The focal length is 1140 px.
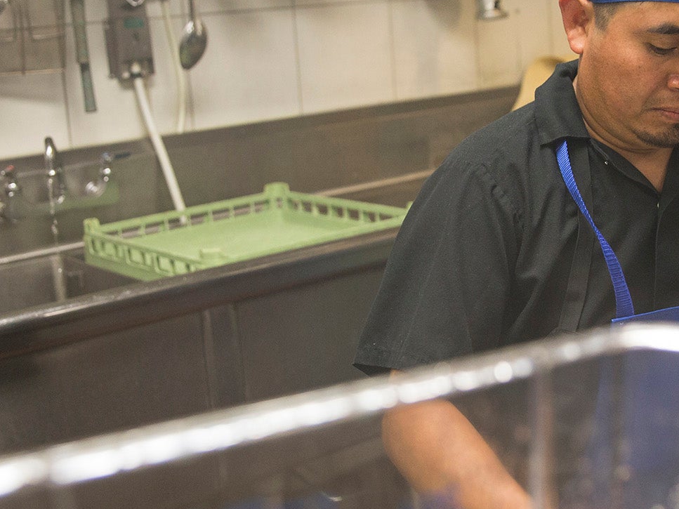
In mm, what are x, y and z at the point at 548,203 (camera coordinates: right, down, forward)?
(219, -53, 1169)

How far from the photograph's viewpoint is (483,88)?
10.5 feet

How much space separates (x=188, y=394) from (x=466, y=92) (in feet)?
4.73

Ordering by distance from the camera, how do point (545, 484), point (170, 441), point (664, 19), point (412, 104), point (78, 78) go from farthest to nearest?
point (412, 104), point (78, 78), point (664, 19), point (545, 484), point (170, 441)

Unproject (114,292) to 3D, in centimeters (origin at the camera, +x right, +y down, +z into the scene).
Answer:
(-36, 6, 190)

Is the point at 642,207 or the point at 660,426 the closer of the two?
the point at 660,426

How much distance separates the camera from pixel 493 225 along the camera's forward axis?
1.14 meters

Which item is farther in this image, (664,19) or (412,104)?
(412,104)

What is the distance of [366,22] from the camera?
9.62 ft

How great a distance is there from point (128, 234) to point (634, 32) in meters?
1.56

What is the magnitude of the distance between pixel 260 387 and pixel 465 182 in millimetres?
1074

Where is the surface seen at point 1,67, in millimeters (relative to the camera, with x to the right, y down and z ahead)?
(-675, -377, 2343)

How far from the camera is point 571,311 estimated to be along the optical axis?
3.79 ft

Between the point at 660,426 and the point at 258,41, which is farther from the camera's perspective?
the point at 258,41

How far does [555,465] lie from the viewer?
1.72 ft

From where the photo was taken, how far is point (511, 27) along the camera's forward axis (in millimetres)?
3261

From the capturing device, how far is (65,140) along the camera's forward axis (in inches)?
97.5

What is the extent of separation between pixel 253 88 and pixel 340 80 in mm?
272

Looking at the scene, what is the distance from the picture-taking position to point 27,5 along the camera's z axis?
92.3 inches

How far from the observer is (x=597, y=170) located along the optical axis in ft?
3.92

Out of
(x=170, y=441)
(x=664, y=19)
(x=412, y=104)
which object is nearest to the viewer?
(x=170, y=441)

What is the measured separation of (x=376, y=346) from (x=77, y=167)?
1.45 m

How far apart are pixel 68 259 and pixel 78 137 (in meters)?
0.28
